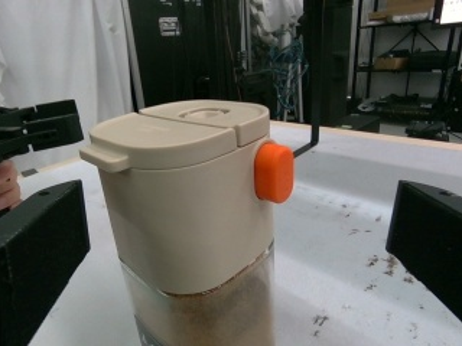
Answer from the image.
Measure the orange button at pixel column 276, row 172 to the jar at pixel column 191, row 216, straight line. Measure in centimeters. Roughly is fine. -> 3 centimeters.
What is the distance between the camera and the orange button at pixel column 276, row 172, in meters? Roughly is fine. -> 0.10 meters.
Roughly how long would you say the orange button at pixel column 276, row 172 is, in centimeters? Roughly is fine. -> 2 centimeters.
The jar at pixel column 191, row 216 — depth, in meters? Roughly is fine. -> 0.10 meters.
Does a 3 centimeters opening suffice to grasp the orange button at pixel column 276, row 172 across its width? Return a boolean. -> True
